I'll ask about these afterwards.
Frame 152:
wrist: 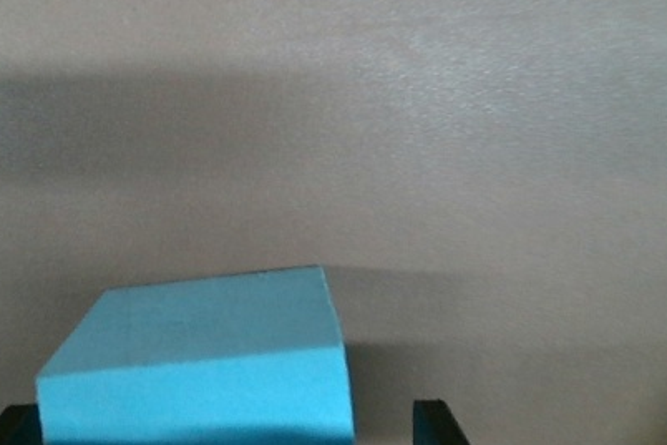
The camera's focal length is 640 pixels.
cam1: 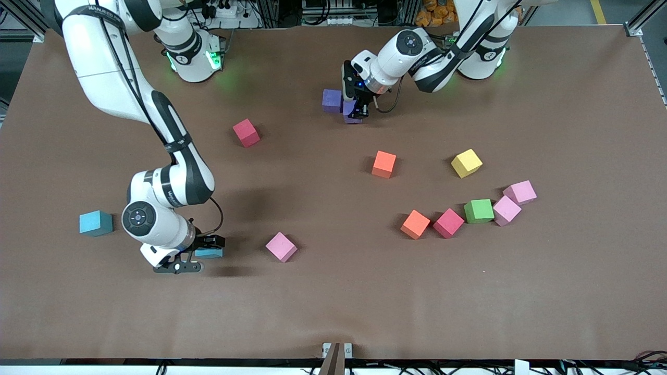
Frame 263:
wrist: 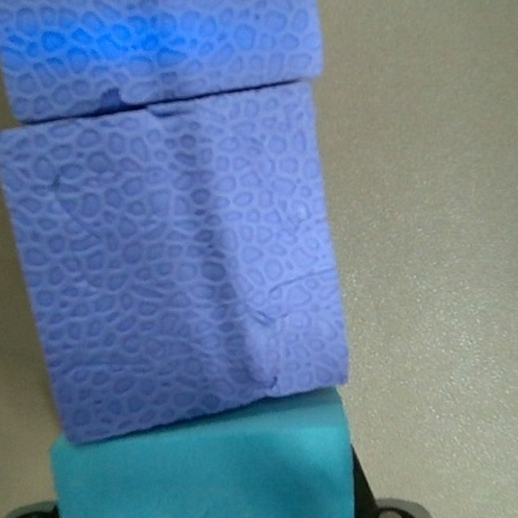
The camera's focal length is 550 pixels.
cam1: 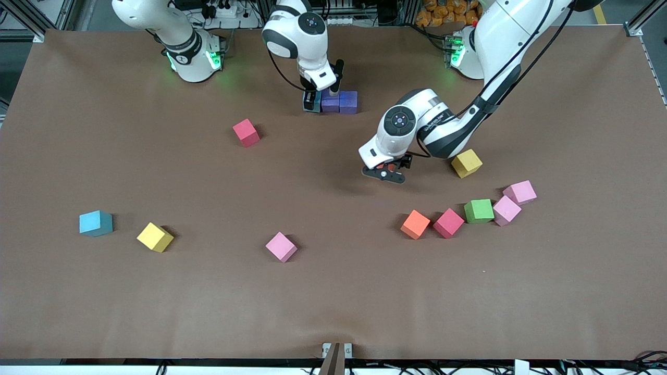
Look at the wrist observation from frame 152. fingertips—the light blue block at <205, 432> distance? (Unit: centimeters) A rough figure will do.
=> 4 cm.
